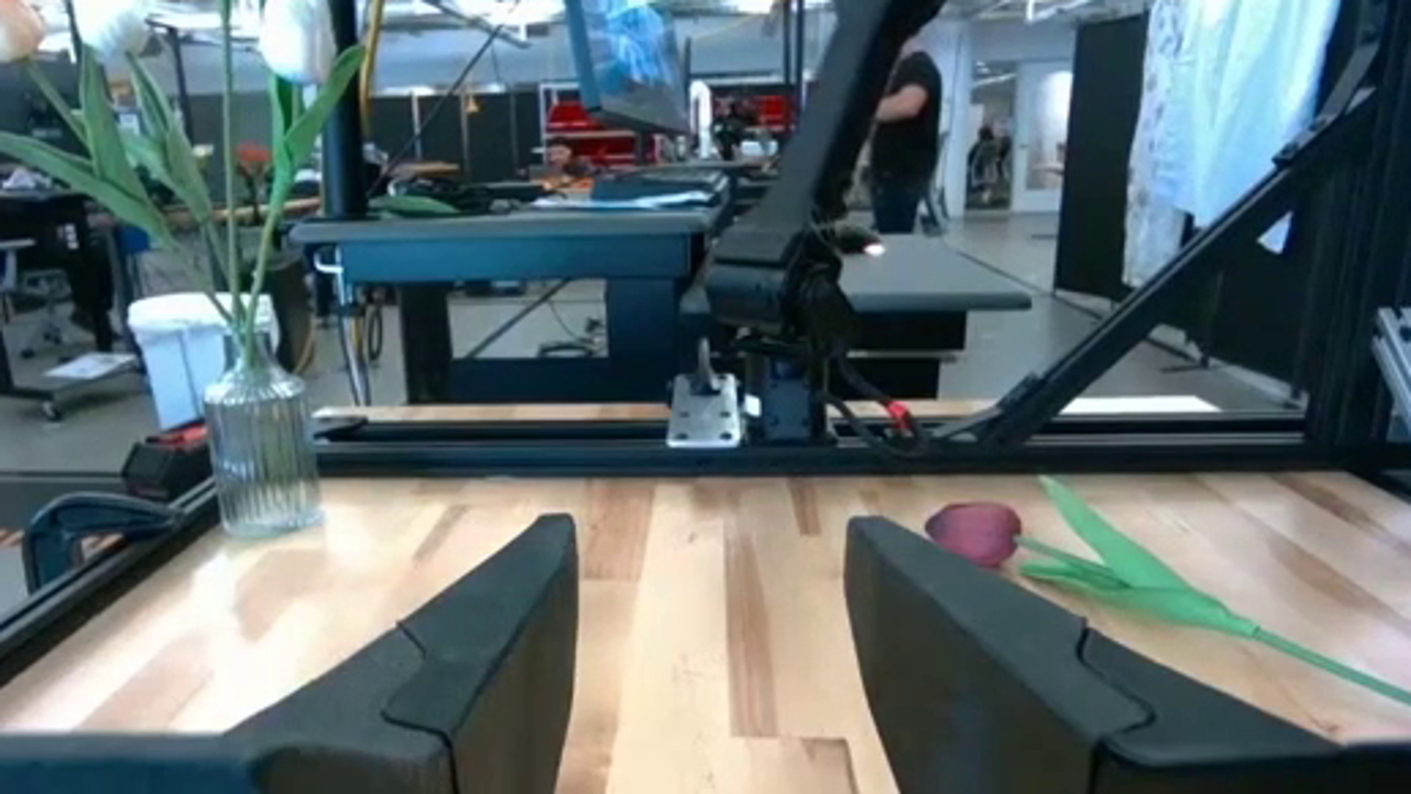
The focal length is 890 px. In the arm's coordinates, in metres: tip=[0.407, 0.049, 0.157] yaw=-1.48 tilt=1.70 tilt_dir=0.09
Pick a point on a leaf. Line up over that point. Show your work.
Leaf: at (1123, 552)
Going straight down, the gripper lands: below the image
Offset right in the image ≈ 0.215 m
Offset up in the image ≈ 0.289 m
Image right, in the arm's axes = (cos(yaw), sin(yaw)) = (cos(-1.48), sin(-1.48)) = (0.091, -0.996)
Image up, in the arm's axes = (-sin(yaw), cos(yaw)) = (0.996, 0.091)
Move = offset right × image right + offset up × image up = 0.215 × (0.091, -0.996) + 0.289 × (0.996, 0.091) = (0.307, -0.188) m
New position = tip + move = (0.407, 0.049) + (0.307, -0.188) = (0.714, -0.139) m
Length of the move = √(0.307² + (-0.188)²) = 0.360 m
Lined up to begin with (within 0.02 m)? 0.360 ≥ 0.02, so no
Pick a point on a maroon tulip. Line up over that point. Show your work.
Maroon tulip: at (970, 527)
Going straight down, the gripper lands: below the image
Offset right in the image ≈ 0.159 m
Offset up in the image ≈ 0.334 m
Image right, in the arm's axes = (cos(yaw), sin(yaw)) = (cos(-1.48), sin(-1.48)) = (0.091, -0.996)
Image up, in the arm's axes = (-sin(yaw), cos(yaw)) = (0.996, 0.091)
Move = offset right × image right + offset up × image up = 0.159 × (0.091, -0.996) + 0.334 × (0.996, 0.091) = (0.347, -0.128) m
New position = tip + move = (0.407, 0.049) + (0.347, -0.128) = (0.754, -0.079) m
Length of the move = √(0.347² + (-0.128)²) = 0.370 m
Lined up to begin with (within 0.02 m)? 0.370 ≥ 0.02, so no
